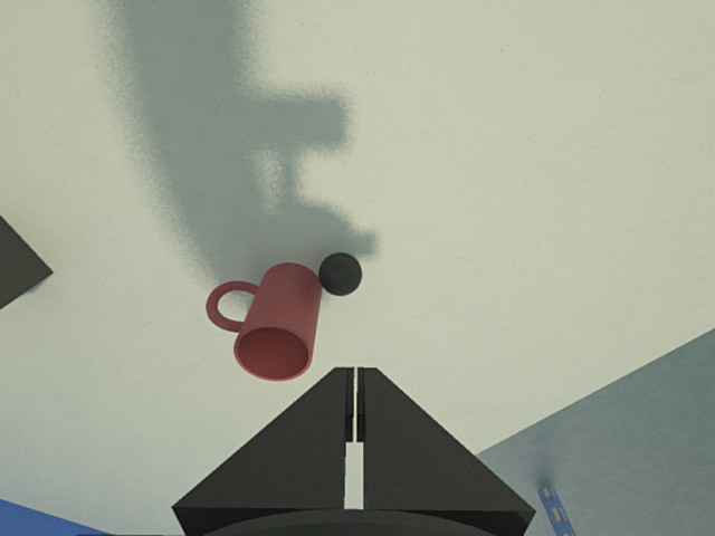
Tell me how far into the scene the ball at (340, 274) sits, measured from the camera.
12.3 in
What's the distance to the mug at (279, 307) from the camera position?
11.3 in
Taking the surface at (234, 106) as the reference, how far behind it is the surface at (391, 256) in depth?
2.8 in
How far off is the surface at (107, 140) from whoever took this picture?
11.4 in
